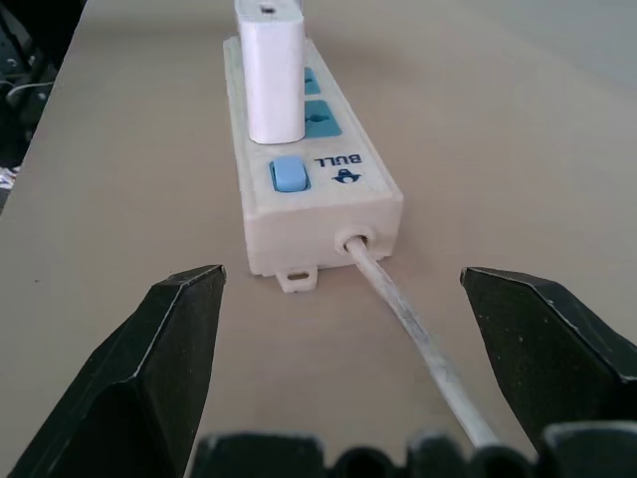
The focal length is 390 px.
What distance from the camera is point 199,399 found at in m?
0.078

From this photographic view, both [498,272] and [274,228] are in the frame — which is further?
[274,228]

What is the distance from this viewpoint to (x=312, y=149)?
16.5 cm

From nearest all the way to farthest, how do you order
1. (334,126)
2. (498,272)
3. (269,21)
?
1. (498,272)
2. (269,21)
3. (334,126)

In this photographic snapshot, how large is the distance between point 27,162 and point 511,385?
0.251m

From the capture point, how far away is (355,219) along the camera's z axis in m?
0.150

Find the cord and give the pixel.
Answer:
(417, 339)

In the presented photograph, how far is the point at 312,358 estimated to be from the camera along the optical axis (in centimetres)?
13.6

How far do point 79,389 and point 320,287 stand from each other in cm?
11.5

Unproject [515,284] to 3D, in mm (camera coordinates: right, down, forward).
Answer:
(41, 9, 79)

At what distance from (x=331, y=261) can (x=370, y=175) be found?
38 mm

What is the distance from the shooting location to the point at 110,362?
5.9 cm

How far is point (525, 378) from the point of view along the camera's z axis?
0.253ft

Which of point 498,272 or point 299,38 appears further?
point 299,38

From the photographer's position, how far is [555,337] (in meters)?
0.067

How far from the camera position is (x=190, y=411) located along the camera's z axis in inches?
2.86

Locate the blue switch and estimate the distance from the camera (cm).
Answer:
[286,174], 14.6 cm

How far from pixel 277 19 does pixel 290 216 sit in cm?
7.1

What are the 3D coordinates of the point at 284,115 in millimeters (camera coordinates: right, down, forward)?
(-12, -49, 157)
